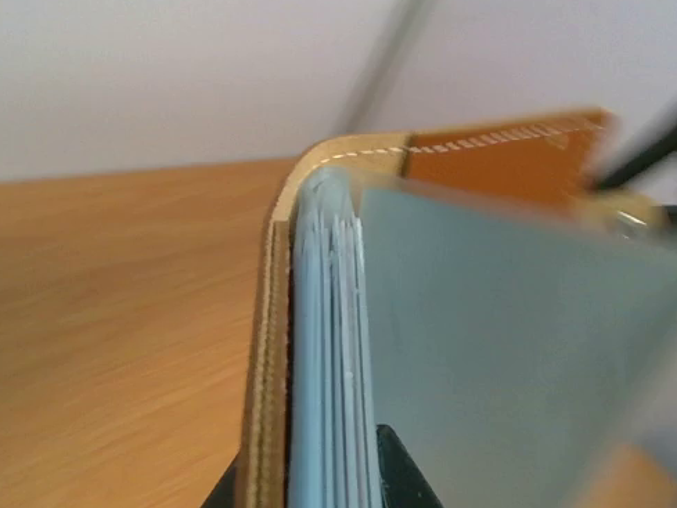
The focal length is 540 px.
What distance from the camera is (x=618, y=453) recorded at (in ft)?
2.177

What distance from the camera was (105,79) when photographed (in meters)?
0.563

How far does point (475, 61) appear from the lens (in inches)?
31.30

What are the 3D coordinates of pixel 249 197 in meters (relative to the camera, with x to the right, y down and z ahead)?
(-0.121, -0.077, 0.736)

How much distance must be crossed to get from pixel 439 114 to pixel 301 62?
235 millimetres

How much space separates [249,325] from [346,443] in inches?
19.60

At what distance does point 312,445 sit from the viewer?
0.066 m

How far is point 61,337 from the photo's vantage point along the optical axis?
448 millimetres

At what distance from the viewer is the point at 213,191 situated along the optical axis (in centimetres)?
71.1

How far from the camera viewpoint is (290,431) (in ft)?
0.229

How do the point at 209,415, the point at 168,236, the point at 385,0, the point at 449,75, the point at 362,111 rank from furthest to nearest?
the point at 362,111, the point at 449,75, the point at 385,0, the point at 168,236, the point at 209,415

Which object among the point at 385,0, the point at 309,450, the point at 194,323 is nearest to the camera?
the point at 309,450

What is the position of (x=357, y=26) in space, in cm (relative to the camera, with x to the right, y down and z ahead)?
(2.7, -32.1, 77.1)

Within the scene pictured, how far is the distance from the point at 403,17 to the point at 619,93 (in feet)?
1.073

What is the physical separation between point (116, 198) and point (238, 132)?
0.689 feet

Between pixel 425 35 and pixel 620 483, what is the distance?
26.08 inches

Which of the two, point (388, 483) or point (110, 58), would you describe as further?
point (110, 58)

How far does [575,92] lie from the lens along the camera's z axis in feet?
2.358

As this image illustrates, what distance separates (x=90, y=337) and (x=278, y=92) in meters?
0.438

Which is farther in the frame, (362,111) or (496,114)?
(362,111)

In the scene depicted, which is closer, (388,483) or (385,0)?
(388,483)

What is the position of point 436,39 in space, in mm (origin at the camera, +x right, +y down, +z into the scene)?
(148, -324, 826)

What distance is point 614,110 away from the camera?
69.3 centimetres
